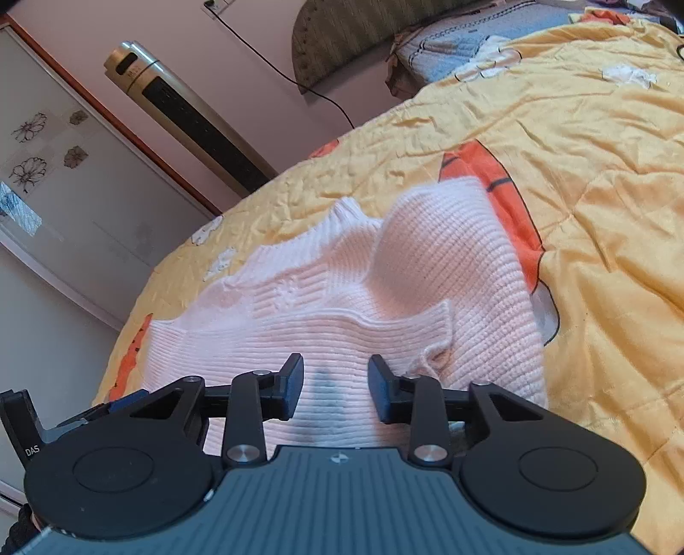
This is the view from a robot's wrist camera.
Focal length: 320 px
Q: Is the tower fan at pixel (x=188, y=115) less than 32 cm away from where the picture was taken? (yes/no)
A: No.
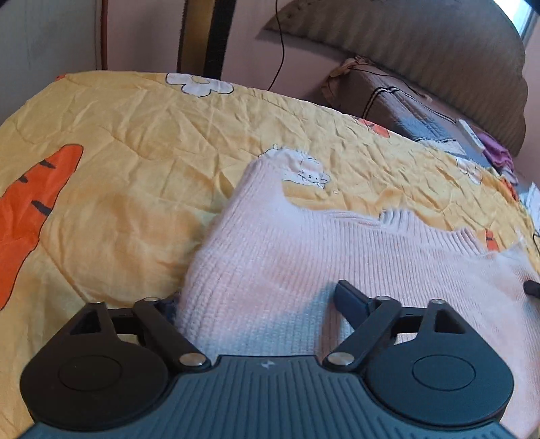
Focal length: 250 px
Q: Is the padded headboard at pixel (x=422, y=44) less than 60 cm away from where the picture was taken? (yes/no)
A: No.
